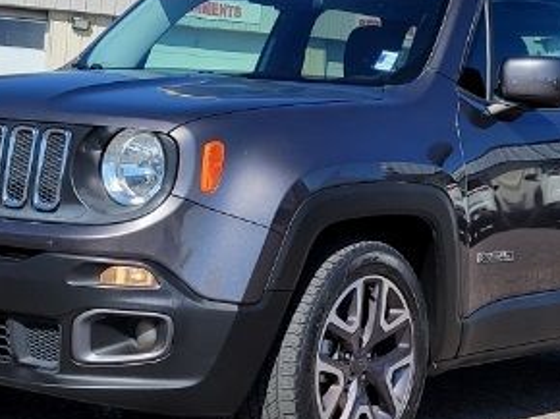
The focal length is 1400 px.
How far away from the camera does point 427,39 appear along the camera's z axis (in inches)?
199

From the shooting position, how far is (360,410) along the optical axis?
451 cm

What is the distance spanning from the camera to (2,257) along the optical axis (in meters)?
4.14

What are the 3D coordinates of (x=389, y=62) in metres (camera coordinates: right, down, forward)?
(0.39, -0.52, 5.00)

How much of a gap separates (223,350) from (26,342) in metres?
0.60

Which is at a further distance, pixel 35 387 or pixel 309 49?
pixel 309 49

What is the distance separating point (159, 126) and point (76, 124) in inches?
10.6

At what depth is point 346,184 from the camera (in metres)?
4.34

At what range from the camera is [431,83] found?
4880mm

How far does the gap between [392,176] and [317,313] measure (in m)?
0.55

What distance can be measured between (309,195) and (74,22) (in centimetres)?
2477

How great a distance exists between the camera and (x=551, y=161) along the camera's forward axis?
5.29m

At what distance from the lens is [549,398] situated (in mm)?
6352

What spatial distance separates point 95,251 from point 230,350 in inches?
19.1

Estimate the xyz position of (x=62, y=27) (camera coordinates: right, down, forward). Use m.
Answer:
(-4.38, -3.66, 28.28)

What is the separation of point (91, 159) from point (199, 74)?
0.96m

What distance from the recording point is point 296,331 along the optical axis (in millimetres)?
4271

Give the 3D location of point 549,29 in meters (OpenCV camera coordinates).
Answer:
(1.09, -0.73, 5.67)

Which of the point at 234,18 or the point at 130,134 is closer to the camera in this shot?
the point at 130,134

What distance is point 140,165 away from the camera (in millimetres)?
4095

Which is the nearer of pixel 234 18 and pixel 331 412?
pixel 331 412
